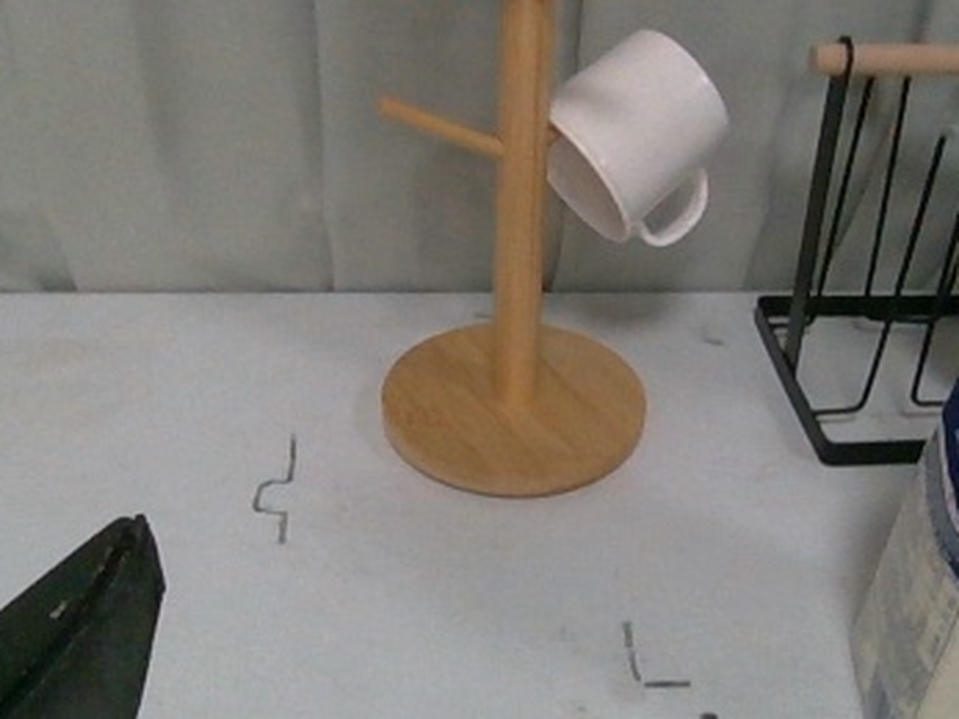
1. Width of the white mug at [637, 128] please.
approximately 82 mm
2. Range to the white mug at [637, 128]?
approximately 461 mm
